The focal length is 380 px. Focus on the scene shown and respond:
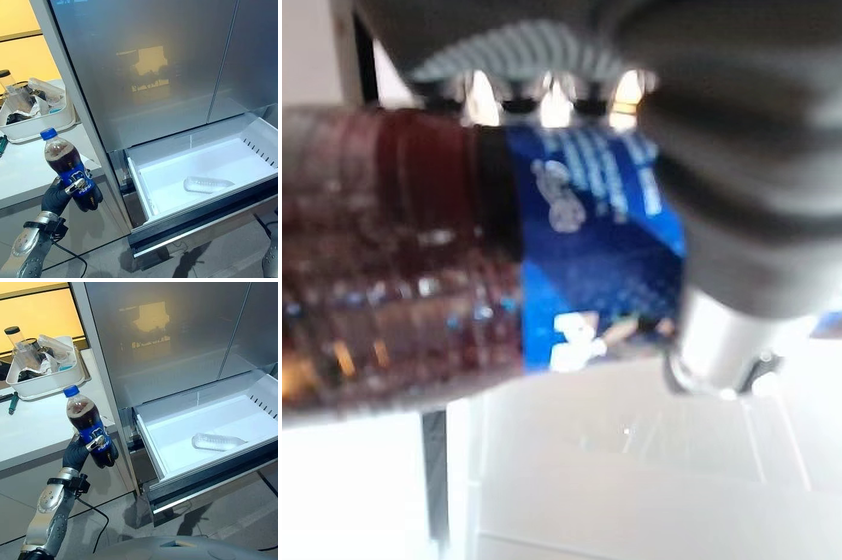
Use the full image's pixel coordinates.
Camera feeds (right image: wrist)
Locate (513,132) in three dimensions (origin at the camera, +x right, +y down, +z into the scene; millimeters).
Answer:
(-11, -32, 86)

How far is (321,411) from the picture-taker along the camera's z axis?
74 mm

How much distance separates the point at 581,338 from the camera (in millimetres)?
86

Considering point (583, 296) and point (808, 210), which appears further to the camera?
point (583, 296)

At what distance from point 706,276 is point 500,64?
0.185 ft

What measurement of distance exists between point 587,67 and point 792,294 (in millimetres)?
59

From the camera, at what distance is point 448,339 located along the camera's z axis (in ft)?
0.251

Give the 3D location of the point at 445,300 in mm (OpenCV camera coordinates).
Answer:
(-23, 4, 74)

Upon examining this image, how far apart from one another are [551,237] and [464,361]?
0.032m

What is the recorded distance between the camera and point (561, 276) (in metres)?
0.080

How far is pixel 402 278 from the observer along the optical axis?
0.236ft

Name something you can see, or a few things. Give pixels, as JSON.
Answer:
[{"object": "bottle", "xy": [415, 254]}]

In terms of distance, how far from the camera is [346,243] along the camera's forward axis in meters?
0.071

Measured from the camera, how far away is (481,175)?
0.081 meters

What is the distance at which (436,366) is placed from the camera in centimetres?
7.8

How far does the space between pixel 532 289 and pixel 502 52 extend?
0.044 m

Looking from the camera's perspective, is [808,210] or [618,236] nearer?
[808,210]
